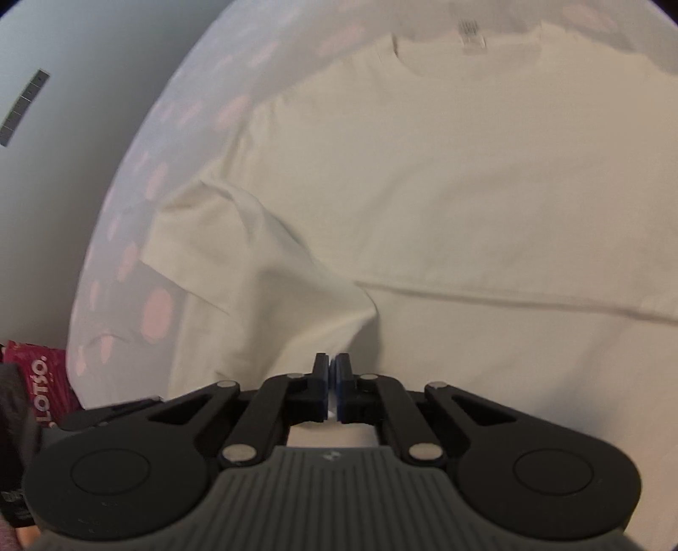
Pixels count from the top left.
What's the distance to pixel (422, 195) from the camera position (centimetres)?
20 centimeters

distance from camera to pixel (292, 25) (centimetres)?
42 centimeters

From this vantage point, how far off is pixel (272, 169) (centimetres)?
29 centimeters

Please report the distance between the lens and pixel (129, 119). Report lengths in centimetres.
113 centimeters

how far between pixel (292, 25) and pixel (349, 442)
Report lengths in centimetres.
62 centimeters

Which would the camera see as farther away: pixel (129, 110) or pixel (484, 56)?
Pixel (129, 110)

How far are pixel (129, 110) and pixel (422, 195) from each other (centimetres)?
158 centimeters

